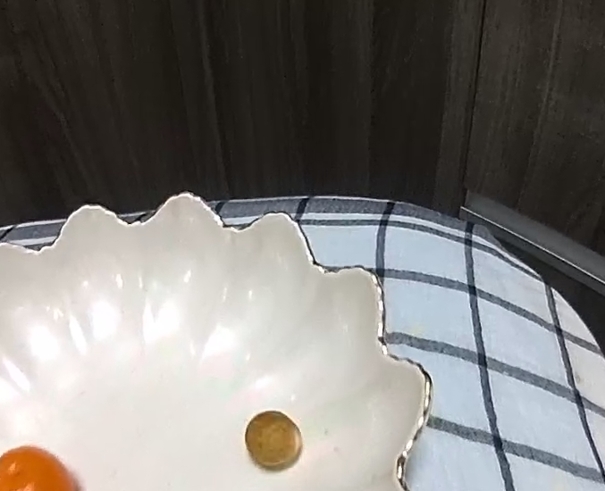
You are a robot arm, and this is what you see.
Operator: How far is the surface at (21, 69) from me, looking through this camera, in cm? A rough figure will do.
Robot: 53 centimetres.
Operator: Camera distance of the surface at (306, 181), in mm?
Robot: 702 millimetres.
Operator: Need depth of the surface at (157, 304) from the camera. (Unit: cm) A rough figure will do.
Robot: 31 centimetres.
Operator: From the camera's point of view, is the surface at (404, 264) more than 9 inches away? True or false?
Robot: True.
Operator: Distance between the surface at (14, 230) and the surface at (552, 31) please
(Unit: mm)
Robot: 469 millimetres.
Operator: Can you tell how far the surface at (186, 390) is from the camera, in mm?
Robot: 288 millimetres.
